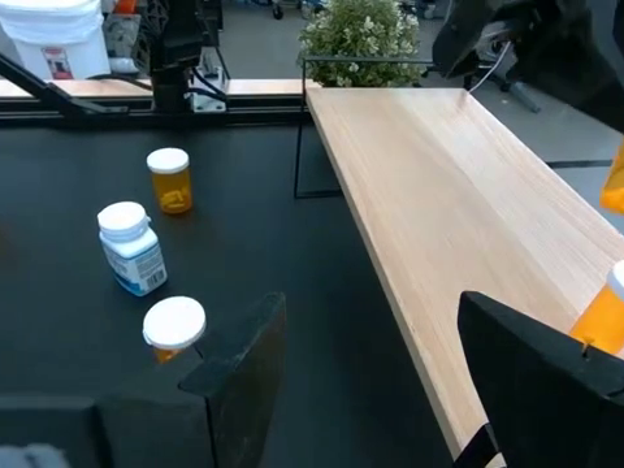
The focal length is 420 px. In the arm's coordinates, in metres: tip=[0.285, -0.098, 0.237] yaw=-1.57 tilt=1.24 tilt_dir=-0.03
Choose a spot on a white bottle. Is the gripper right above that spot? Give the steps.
White bottle: pixel (128, 235)
Spot straight below the gripper: below the picture
Gap right in the picture ≈ -0.176 m
Gap up in the picture ≈ 0.213 m
Picture right, in the arm's axes = (cos(yaw), sin(yaw)) = (cos(-1.57), sin(-1.57)) = (0.001, -1.000)
Picture up, in the arm's axes = (-sin(yaw), cos(yaw)) = (1.000, 0.001)
Move = gap right × picture right + gap up × picture up = -0.176 × (0.001, -1.000) + 0.213 × (1.000, 0.001) = (0.213, 0.176) m
New position = tip + move = (0.285, -0.098) + (0.213, 0.176) = (0.498, 0.078) m
Length of the move = √(0.213² + 0.176²) = 0.276 m
Lined up (within 0.02 m)? 0.276 ≥ 0.02, so no
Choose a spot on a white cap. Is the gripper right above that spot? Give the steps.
White cap: pixel (174, 319)
Spot straight below the gripper: below the picture
Gap right in the picture ≈ -0.113 m
Gap up in the picture ≈ 0.131 m
Picture right, in the arm's axes = (cos(yaw), sin(yaw)) = (cos(-1.57), sin(-1.57)) = (0.001, -1.000)
Picture up, in the arm's axes = (-sin(yaw), cos(yaw)) = (1.000, 0.001)
Move = gap right × picture right + gap up × picture up = -0.113 × (0.001, -1.000) + 0.131 × (1.000, 0.001) = (0.131, 0.113) m
New position = tip + move = (0.285, -0.098) + (0.131, 0.113) = (0.416, 0.015) m
Length of the move = √(0.131² + 0.113²) = 0.173 m
Lined up (within 0.02 m)? 0.173 ≥ 0.02, so no
